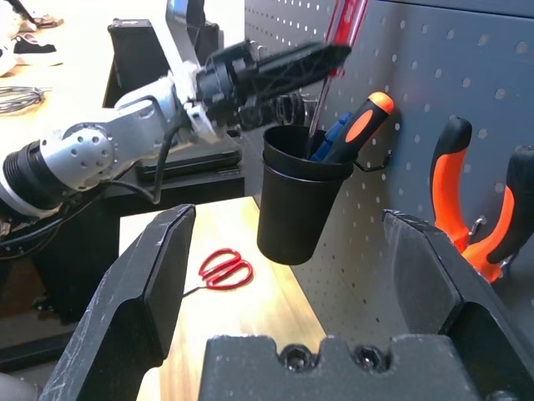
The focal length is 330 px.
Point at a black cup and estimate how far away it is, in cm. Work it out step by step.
Position in the image: (292, 209)
Edges: (262, 193), (335, 198)
Apparent size = sqrt((335 - 262)^2 + (198 - 193)^2) = 73 px
Physical size: about 6.5 cm
Distance from the camera = focal length * physical size / apparent size = 330 * 6.5 / 73 = 29.4 cm
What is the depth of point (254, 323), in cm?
49.1
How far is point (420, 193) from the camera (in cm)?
25.6
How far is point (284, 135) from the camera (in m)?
0.311
